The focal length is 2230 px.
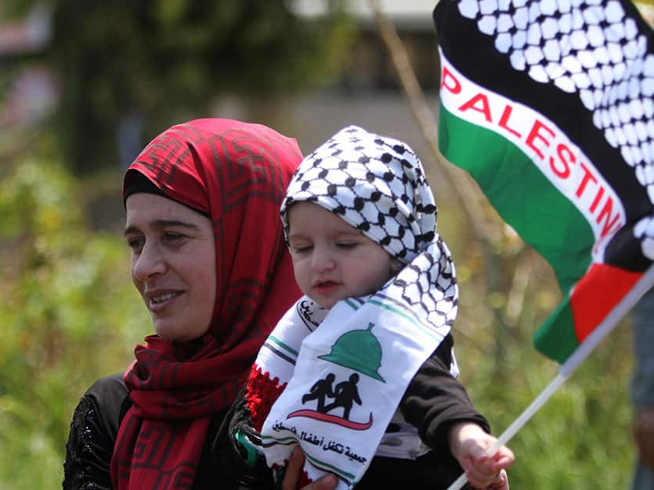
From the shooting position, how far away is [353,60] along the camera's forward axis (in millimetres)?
42810

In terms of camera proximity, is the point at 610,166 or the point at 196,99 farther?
the point at 196,99

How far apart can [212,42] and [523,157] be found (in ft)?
84.5

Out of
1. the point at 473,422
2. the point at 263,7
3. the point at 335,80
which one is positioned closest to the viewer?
the point at 473,422

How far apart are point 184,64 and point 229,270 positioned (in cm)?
2526

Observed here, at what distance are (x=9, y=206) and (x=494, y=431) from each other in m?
4.08

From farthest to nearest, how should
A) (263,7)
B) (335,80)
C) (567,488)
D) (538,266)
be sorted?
(335,80) → (263,7) → (538,266) → (567,488)

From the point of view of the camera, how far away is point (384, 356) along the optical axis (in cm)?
372

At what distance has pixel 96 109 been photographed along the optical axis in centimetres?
3284

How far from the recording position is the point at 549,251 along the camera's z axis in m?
4.52

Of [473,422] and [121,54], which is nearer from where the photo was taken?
[473,422]

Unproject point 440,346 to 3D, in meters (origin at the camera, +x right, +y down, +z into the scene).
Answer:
(0.20, 0.18, 3.85)

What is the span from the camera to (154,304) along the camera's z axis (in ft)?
14.6

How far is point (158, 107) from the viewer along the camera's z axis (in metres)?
30.8

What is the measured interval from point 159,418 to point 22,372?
7260 millimetres

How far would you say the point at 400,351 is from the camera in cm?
371

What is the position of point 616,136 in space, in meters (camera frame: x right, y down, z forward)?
(0.56, -0.21, 4.34)

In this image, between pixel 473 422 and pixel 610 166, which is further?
pixel 610 166

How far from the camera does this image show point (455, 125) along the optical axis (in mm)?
4537

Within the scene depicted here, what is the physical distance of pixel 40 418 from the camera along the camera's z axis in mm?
10607

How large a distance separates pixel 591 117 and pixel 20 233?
32.8ft

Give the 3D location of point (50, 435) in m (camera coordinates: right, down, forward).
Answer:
(-1.21, 0.83, 9.77)

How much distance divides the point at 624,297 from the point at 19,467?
22.2ft
